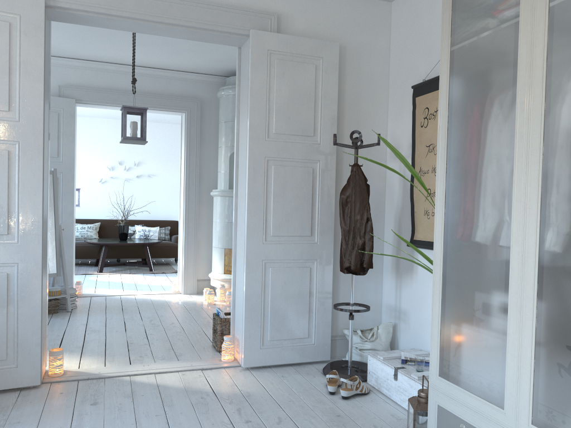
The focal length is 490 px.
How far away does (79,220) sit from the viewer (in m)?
9.39

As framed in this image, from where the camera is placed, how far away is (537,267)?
5.21 feet

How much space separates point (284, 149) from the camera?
11.4ft

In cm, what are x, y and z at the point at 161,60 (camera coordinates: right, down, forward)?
(-143, -189, 573)

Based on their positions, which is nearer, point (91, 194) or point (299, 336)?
point (299, 336)

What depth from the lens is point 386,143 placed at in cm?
244

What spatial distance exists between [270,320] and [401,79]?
2.01m

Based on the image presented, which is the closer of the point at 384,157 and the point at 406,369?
the point at 406,369

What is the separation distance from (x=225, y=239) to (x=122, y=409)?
133 inches

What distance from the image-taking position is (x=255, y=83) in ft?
11.1

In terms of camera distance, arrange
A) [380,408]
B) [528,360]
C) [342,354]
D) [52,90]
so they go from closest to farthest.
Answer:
[528,360] < [380,408] < [342,354] < [52,90]

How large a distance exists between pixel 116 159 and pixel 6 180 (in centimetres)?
719

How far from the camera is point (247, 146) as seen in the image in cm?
341

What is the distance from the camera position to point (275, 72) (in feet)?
11.3

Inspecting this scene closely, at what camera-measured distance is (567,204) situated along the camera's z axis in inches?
139

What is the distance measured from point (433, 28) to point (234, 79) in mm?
3217

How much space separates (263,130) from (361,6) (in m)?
1.27

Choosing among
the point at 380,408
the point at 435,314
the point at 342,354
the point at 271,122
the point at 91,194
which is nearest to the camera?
the point at 435,314

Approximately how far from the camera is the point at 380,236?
12.7 ft

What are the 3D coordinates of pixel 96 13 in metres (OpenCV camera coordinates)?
(-1.19, -1.32, 3.10)

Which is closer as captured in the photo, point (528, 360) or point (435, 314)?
point (528, 360)

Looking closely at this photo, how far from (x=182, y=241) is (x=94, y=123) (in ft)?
15.1

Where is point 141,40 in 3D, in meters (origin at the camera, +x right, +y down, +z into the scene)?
(-1.47, -1.87, 5.05)
